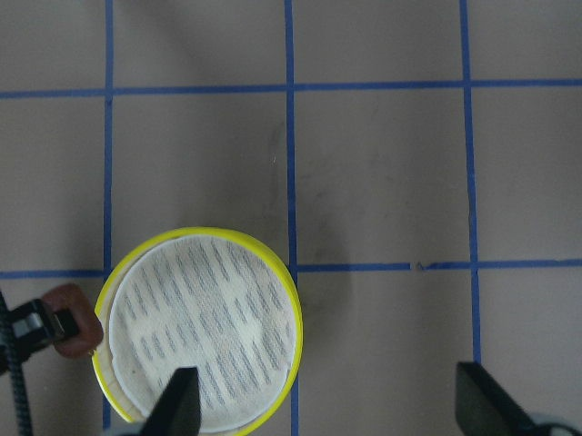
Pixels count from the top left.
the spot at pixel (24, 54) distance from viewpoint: 0.57 m
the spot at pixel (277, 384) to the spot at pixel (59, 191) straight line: 0.38 m
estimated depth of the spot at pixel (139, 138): 0.56 m
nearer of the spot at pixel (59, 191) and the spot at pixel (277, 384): The spot at pixel (277, 384)
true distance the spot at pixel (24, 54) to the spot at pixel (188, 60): 0.22 m
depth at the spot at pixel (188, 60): 0.57 m
